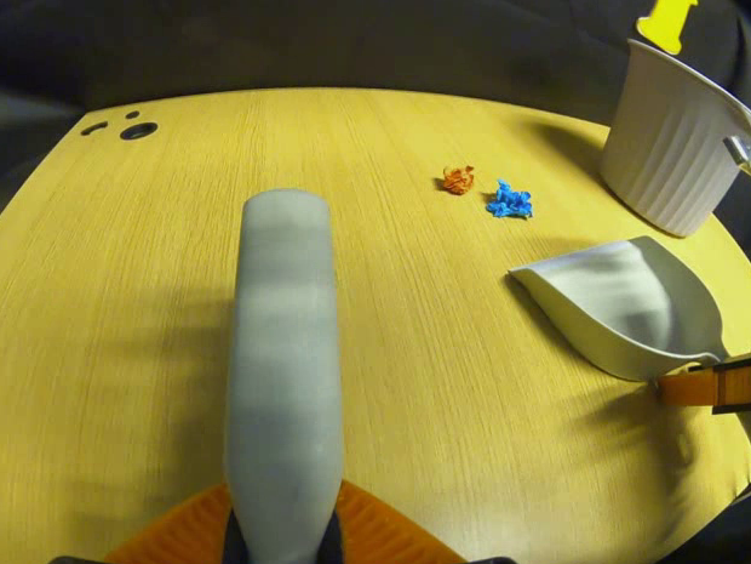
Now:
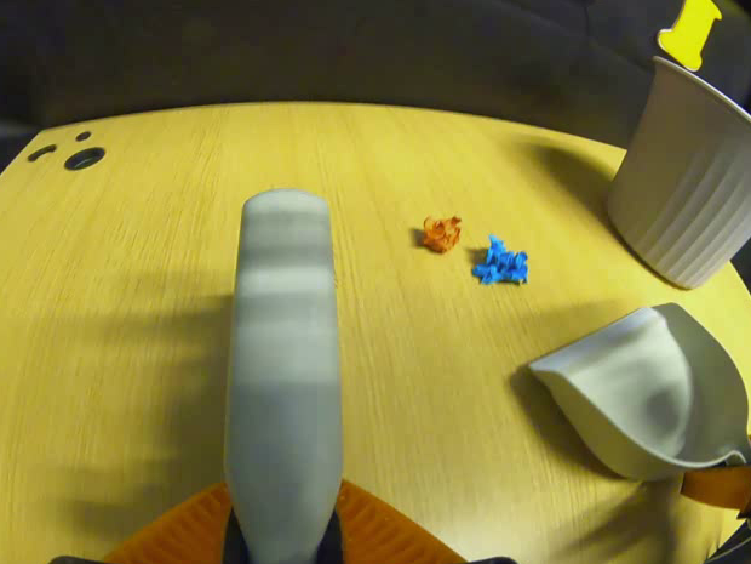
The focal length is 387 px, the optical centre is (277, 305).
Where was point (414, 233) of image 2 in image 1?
[436, 181]
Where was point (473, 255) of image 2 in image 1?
[485, 197]
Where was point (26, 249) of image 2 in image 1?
[95, 199]
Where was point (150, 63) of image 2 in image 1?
[197, 52]
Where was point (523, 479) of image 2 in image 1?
[554, 364]
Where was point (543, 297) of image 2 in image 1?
[548, 230]
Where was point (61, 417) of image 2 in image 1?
[144, 321]
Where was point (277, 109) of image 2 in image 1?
[308, 94]
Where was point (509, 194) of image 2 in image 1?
[512, 158]
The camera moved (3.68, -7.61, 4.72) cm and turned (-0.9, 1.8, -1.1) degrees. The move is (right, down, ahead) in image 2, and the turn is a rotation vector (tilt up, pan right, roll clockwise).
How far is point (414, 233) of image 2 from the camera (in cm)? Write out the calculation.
In image 1: (436, 181)
Lens distortion: too large to triangulate
Depth by eye ≈ 31.2 cm
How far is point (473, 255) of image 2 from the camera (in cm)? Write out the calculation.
In image 1: (485, 197)
Lens distortion: too large to triangulate
Depth by eye ≈ 29.8 cm
